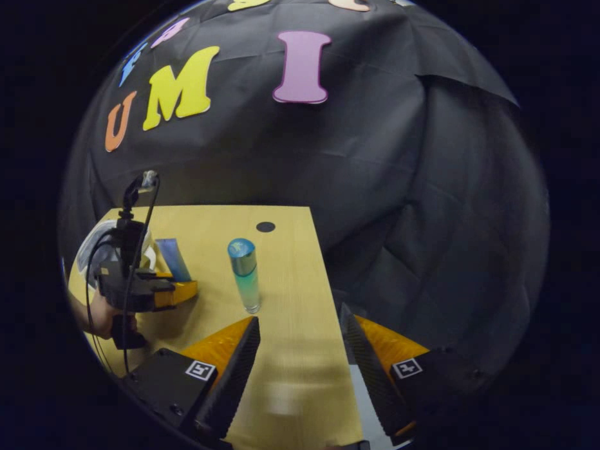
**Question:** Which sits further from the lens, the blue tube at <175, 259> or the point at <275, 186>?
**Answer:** The point at <275, 186> is further away.

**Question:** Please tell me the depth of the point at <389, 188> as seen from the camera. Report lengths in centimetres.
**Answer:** Roughly 74.6 centimetres from the viewpoint.

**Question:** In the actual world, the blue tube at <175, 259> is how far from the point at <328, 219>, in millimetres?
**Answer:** I get 603 millimetres.

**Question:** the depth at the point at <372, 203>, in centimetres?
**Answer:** About 76.9 centimetres from the camera.

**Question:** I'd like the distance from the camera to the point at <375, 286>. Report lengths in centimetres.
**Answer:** 101.7 centimetres from the camera.

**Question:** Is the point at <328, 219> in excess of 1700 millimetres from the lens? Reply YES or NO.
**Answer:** NO

